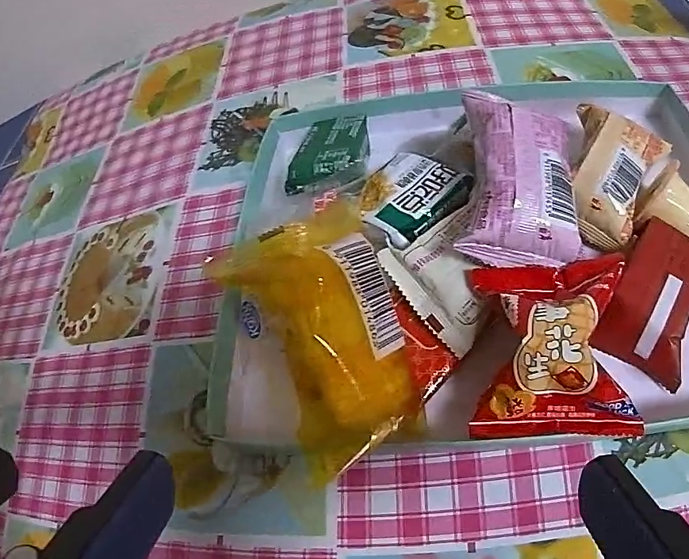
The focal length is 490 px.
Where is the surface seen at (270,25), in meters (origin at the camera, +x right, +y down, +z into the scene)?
(-0.083, -0.277, 0.478)

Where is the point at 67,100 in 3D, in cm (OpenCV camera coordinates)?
(-37.1, -24.4, 54.7)

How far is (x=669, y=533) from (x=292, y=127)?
332mm

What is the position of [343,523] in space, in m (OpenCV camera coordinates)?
(-0.001, 0.114, 0.209)

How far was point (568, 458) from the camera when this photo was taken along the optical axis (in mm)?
198

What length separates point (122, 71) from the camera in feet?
1.74

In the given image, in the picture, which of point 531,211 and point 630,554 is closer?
point 630,554

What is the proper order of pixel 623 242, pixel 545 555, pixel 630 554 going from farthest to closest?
pixel 623 242 → pixel 545 555 → pixel 630 554

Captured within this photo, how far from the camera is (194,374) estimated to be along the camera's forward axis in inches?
10.93

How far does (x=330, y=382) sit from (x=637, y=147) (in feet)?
0.70

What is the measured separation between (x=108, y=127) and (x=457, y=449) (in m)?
0.48

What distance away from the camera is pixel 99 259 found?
361mm

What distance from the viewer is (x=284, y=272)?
183 mm

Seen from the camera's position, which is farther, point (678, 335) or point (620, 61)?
point (620, 61)

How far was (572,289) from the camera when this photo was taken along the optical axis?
0.638 ft

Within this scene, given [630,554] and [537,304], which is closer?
[630,554]

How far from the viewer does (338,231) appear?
0.640ft

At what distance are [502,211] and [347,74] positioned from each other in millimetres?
255

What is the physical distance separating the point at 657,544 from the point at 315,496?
0.18m

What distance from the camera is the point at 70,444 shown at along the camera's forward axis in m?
0.27

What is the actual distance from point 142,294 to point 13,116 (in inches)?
22.64

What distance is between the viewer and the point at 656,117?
288 mm

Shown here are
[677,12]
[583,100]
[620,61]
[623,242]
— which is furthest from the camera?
[677,12]
